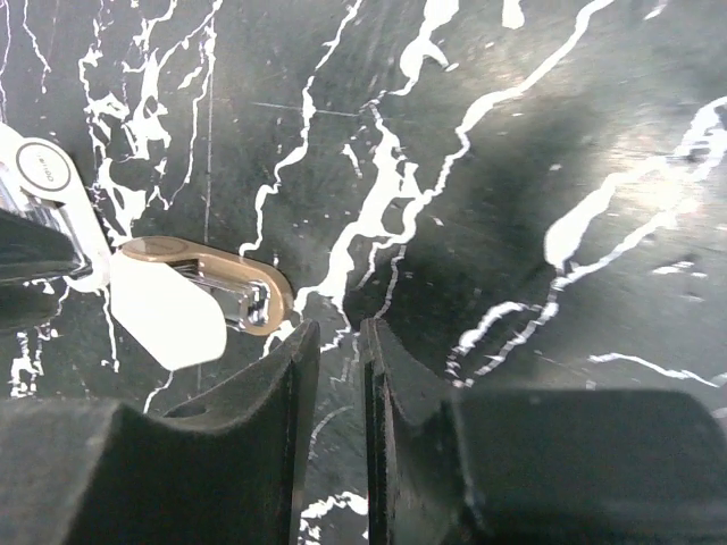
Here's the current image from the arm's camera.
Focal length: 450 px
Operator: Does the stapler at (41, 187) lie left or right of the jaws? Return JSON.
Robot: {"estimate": "left"}
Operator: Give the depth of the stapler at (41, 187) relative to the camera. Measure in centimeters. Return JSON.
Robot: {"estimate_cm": 17.9}
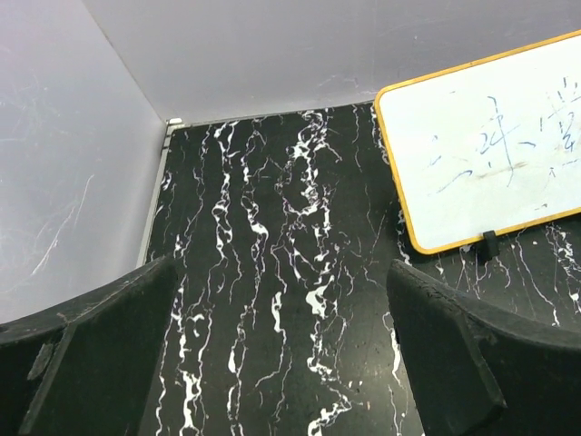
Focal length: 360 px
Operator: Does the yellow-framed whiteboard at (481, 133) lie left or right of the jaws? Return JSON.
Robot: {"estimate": "right"}
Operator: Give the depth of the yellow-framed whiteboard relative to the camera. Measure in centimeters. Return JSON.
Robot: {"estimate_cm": 42.8}
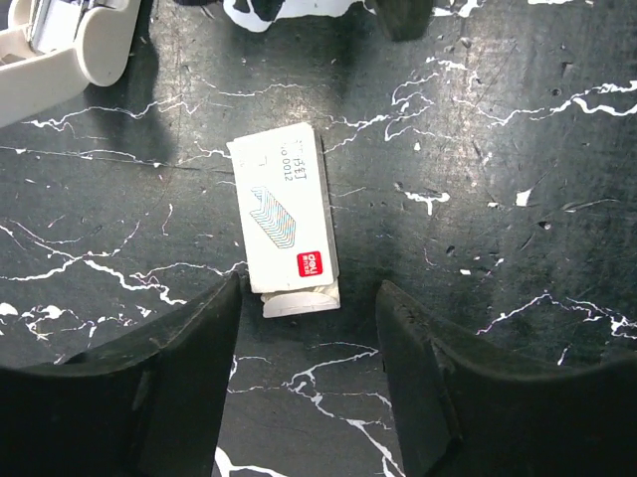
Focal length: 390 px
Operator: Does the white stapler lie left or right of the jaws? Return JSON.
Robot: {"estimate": "left"}
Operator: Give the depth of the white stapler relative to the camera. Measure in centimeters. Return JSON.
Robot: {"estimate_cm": 13.0}
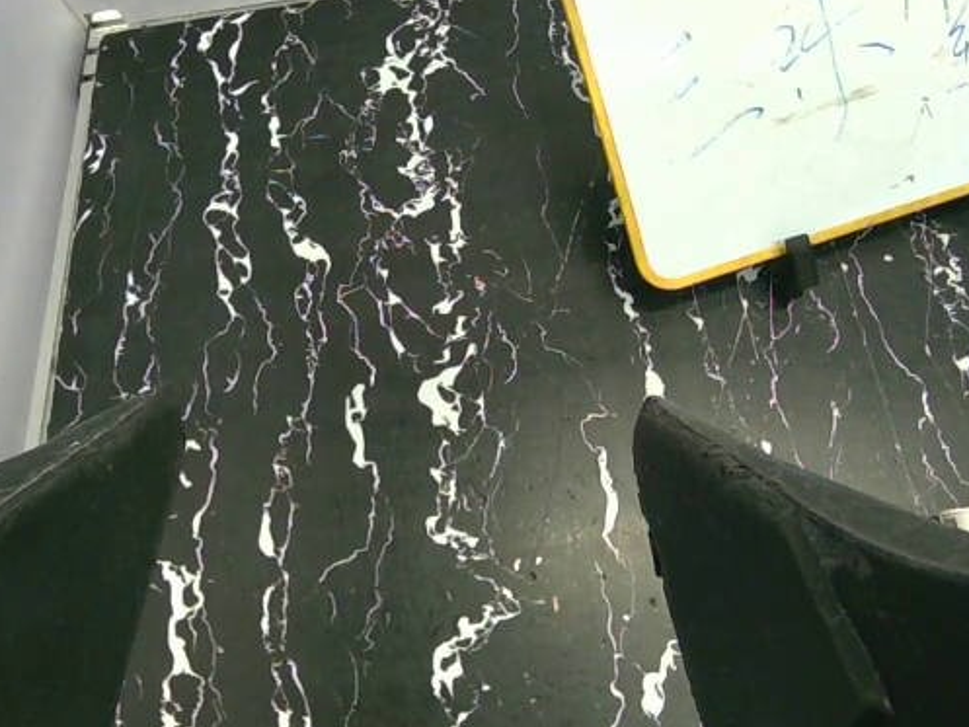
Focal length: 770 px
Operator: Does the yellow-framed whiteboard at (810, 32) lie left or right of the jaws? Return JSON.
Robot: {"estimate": "right"}
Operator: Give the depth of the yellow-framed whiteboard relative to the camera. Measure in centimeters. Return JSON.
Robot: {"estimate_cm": 42.8}
